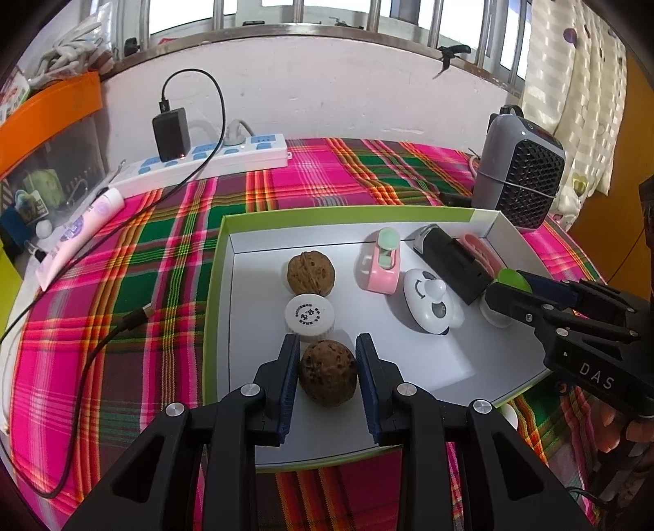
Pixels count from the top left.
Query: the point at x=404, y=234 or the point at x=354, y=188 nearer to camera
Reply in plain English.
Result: Looking at the point at x=404, y=234 and the point at x=354, y=188, the camera sits closer to the point at x=404, y=234.
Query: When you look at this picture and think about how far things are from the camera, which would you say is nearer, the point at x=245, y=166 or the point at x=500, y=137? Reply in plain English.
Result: In the depth comparison of the point at x=245, y=166 and the point at x=500, y=137, the closer one is the point at x=500, y=137.
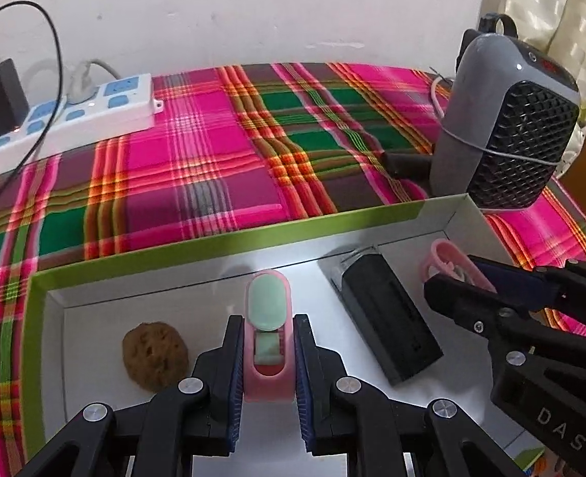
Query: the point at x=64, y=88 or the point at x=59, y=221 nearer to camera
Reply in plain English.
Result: Looking at the point at x=64, y=88 and the point at x=59, y=221, the camera sits closer to the point at x=59, y=221.
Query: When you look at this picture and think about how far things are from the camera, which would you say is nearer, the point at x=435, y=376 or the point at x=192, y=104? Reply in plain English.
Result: In the depth comparison of the point at x=435, y=376 and the point at x=192, y=104, the closer one is the point at x=435, y=376.
